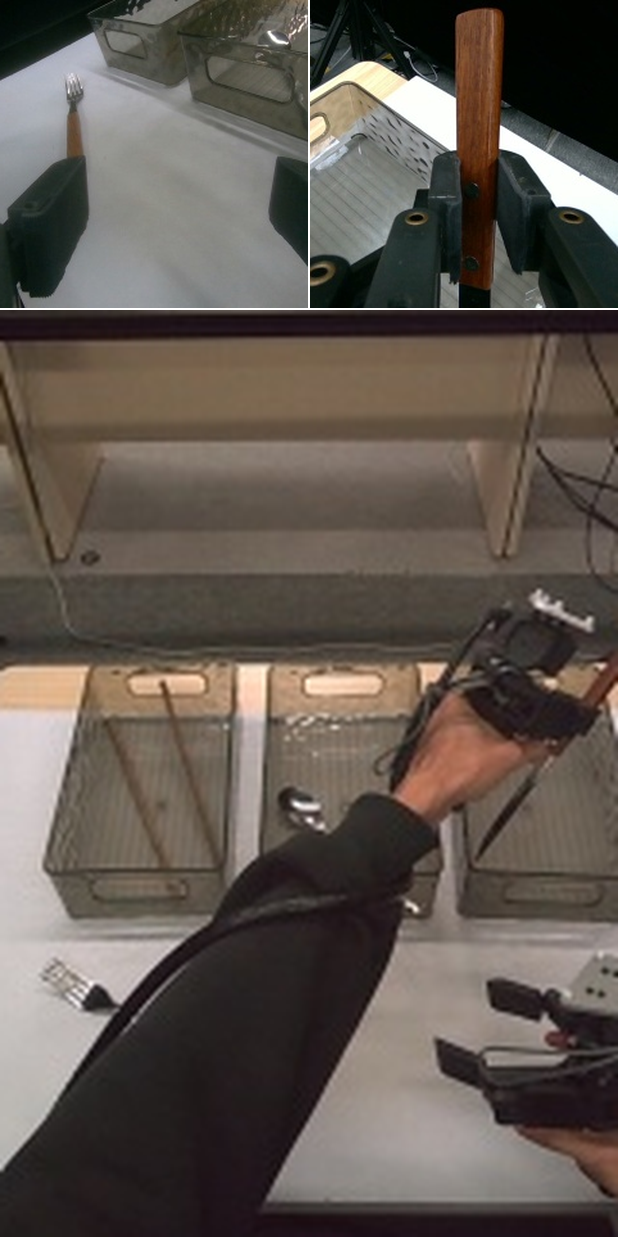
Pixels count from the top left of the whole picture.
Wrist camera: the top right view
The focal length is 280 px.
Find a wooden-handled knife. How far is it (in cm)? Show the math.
Position in the image: (478, 146)
Edge pixels: (459, 158), (497, 158)
Size in the image = 497 - 459 = 38 px
True size ≈ 1.2 cm
Distance = focal length * true size / size in the image = 280 * 1.2 / 38 = 8.8 cm
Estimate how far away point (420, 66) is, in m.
1.444
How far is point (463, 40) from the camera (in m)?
0.083
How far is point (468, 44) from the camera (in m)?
0.082
